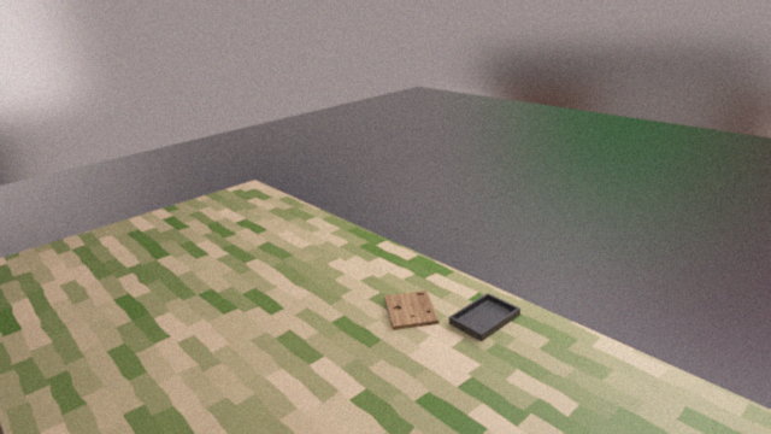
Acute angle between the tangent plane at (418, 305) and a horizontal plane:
0°
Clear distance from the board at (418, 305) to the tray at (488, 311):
0.017m
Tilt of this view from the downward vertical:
66°
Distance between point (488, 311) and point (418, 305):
0.127m
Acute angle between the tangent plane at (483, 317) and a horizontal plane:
0°
